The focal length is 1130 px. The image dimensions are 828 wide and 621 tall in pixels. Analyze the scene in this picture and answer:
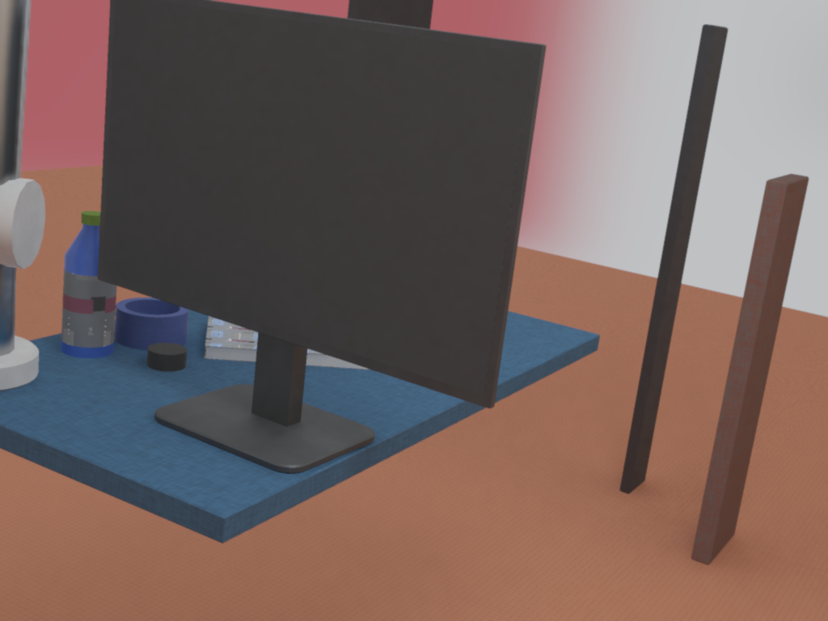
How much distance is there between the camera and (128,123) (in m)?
1.36

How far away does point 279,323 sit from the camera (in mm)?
1273

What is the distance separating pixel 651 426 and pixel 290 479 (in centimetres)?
215.2

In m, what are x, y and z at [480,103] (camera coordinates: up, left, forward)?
(0.200, -0.064, 1.086)

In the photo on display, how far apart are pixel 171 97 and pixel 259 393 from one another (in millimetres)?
361

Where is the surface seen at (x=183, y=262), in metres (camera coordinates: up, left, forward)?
(0.057, 0.274, 1.342)

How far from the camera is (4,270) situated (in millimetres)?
1323

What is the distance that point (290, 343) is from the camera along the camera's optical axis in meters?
1.28

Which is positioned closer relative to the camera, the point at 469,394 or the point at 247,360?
the point at 469,394

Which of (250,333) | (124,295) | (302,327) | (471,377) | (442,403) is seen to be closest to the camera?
(471,377)

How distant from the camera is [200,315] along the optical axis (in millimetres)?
1732

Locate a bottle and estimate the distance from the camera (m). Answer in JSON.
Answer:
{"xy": [86, 297], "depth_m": 1.459}

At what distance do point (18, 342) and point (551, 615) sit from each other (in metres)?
1.46

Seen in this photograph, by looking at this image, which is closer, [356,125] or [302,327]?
[356,125]

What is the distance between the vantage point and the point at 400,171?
1.15m

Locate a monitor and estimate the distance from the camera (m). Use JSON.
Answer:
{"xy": [316, 202], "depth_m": 1.217}

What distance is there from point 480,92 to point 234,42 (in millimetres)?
320

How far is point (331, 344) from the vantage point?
4.054 ft

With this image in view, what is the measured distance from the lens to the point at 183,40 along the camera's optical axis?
4.223 ft
